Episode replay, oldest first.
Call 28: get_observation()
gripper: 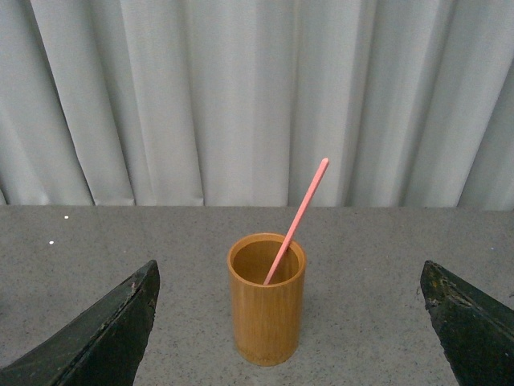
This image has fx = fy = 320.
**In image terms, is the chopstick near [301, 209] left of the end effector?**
no

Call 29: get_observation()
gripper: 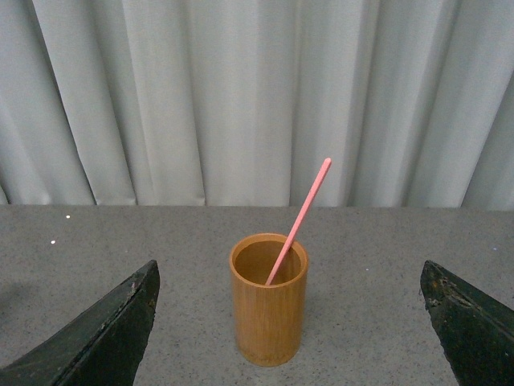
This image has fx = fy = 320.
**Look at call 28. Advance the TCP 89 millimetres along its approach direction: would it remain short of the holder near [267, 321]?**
yes

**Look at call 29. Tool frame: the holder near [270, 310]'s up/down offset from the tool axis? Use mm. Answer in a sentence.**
In the eye-in-hand camera, the up/down gap between the gripper's aim and the holder near [270, 310] is 179 millimetres down.

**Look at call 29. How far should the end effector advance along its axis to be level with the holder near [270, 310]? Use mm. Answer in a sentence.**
Only counting the approach direction, the holder near [270, 310] is forward of the fingertip plane by 136 millimetres.

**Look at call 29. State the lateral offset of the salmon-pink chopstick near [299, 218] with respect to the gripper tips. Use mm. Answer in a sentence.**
The TCP must translate sideways to align with the salmon-pink chopstick near [299, 218], by 36 millimetres right.

